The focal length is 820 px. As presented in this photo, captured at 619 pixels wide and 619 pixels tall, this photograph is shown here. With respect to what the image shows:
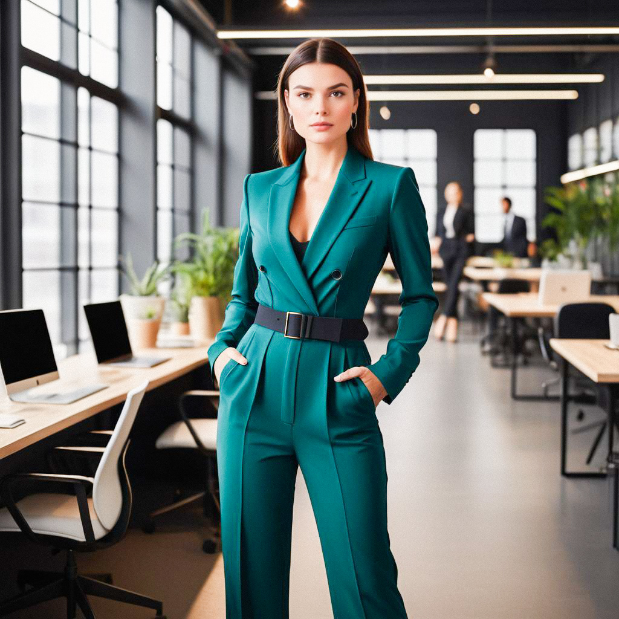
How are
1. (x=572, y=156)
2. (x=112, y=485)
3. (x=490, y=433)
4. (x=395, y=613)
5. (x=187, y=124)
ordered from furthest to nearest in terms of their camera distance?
(x=572, y=156), (x=187, y=124), (x=490, y=433), (x=112, y=485), (x=395, y=613)

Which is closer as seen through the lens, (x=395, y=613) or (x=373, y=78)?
(x=395, y=613)

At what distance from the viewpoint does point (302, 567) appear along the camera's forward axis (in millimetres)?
3504

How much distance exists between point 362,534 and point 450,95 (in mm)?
9730

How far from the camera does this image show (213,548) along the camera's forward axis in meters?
3.66

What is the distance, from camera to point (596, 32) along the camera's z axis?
7.29 metres

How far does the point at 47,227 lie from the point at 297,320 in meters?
3.71

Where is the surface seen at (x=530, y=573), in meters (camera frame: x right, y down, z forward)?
(0.92, 1.10, 3.43)

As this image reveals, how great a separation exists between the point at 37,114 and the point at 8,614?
3.01m

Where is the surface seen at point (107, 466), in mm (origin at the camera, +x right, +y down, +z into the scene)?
(-675, 528, 2756)

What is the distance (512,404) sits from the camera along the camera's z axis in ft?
23.3

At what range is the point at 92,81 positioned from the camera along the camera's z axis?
225 inches

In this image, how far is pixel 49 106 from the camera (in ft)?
16.5

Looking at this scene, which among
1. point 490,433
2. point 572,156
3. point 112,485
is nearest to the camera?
point 112,485

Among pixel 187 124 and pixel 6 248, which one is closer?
pixel 6 248

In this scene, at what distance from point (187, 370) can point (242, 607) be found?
240 cm

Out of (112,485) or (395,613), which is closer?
(395,613)

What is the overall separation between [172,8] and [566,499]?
614cm

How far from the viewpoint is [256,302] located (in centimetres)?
208

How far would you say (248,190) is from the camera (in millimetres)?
1970

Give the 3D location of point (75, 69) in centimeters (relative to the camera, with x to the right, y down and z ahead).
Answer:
(-151, -155, 531)

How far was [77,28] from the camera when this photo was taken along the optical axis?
5.40 metres

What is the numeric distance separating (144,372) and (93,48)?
9.82 ft
